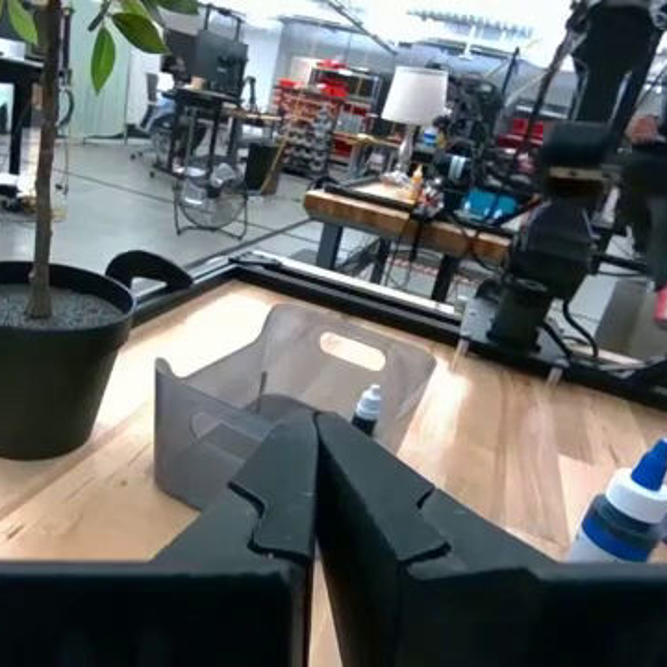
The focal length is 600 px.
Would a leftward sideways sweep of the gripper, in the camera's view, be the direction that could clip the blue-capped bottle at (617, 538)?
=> No
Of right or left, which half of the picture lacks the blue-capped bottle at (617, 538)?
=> Left
